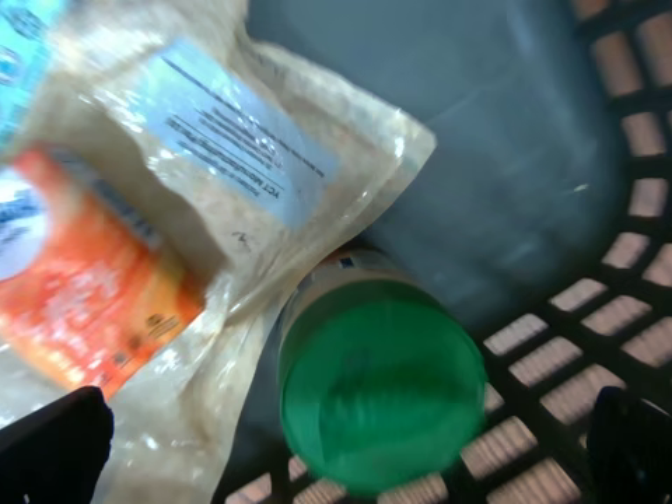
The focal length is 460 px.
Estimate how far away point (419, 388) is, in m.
0.133
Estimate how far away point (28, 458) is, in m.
0.072
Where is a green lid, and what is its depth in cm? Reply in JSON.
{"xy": [381, 371], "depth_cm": 13.3}
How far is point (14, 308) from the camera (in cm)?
14.5
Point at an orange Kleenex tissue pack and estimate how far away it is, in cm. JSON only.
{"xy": [42, 256], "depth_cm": 14.5}
